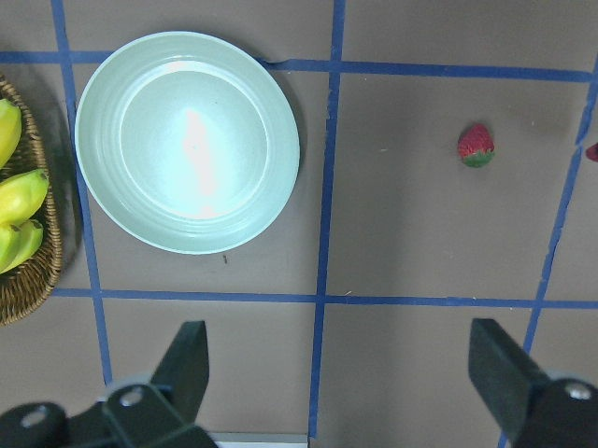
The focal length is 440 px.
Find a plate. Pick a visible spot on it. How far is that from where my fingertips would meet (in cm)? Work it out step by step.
Where the fingertips would meet: pixel (338, 328), depth ~ 15.9 cm
Plate: pixel (188, 140), depth ~ 40.2 cm
Forward = object depth - fingertip depth = 40.2 - 15.9 = 24.3 cm
Right of the fingertips ~ -12.0 cm
Down from the fingertips ~ -11.4 cm
Straight-line distance = sqrt(forward**2 + right**2 + down**2) = sqrt(24.3**2 + (-12.0)**2 + (-11.4)**2) = 29.4 cm
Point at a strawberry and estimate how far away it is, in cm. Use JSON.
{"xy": [476, 145], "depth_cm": 38.9}
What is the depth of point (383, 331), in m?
0.488
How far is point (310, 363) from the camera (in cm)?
50.1
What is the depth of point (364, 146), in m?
0.413
